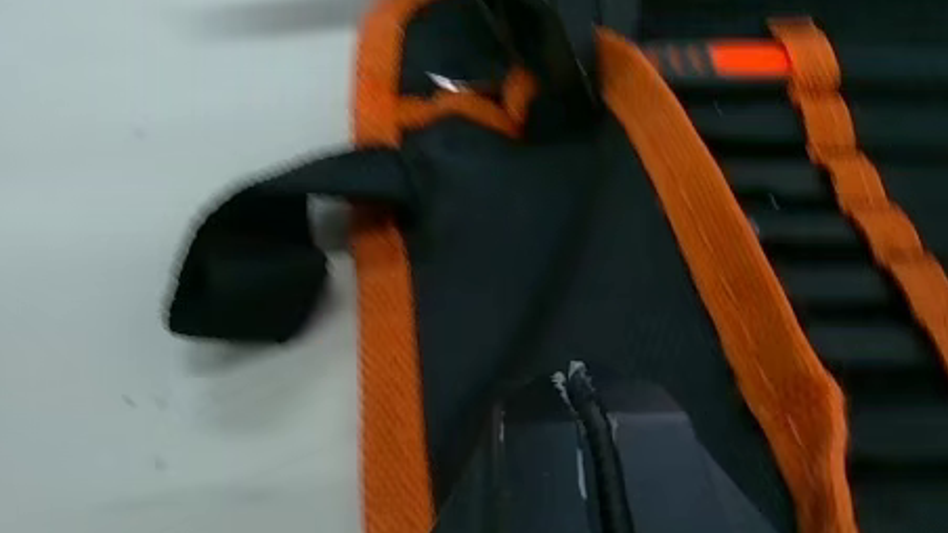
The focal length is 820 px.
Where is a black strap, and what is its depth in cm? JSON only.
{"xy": [250, 280], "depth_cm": 12.6}
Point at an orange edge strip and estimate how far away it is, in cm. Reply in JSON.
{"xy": [395, 475], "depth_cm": 11.7}
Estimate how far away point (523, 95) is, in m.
0.160
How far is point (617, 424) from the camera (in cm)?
7.4
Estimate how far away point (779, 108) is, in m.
0.170
